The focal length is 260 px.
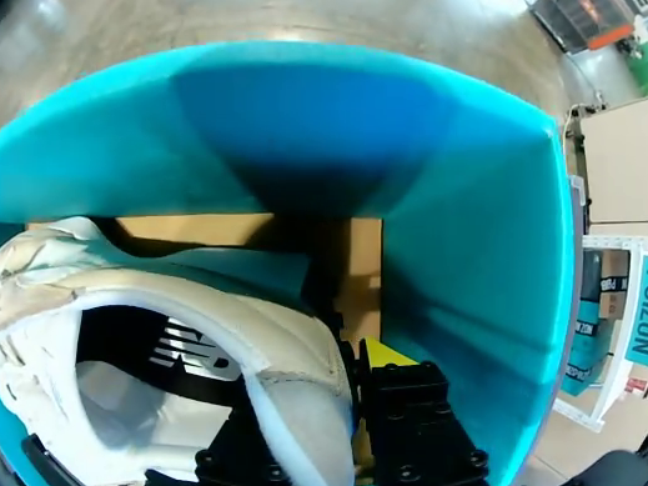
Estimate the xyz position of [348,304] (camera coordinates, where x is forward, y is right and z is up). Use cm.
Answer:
(17.8, 1.7, -4.2)

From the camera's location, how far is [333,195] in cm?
12.2

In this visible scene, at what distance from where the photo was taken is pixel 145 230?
0.514ft

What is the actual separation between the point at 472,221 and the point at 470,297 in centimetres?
2.9

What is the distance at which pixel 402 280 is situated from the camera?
5.86 inches

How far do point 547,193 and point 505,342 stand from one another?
49mm

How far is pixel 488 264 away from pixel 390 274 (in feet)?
0.30

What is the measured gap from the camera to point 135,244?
15.7 cm

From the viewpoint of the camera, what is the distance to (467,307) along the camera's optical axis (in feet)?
0.29

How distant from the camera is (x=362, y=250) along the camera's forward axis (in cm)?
17.8

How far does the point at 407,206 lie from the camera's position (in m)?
0.14

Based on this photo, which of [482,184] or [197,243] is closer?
[482,184]

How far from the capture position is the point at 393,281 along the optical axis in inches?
6.35

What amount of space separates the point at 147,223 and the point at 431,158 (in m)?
0.18

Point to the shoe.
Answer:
(176, 359)

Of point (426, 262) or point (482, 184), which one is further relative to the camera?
point (426, 262)

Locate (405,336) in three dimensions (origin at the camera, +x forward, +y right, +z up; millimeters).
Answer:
(144, 47, -56)

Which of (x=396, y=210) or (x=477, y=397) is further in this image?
(x=396, y=210)
